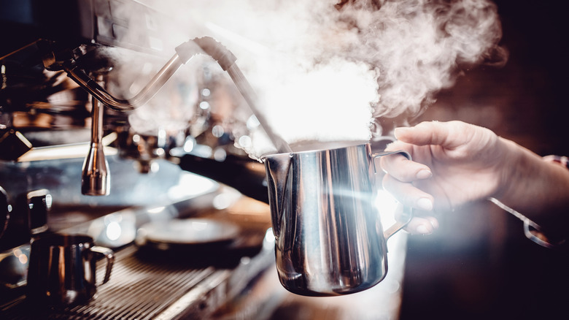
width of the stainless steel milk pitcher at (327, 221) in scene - 10 cm.
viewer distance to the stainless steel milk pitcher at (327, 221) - 25 cm.
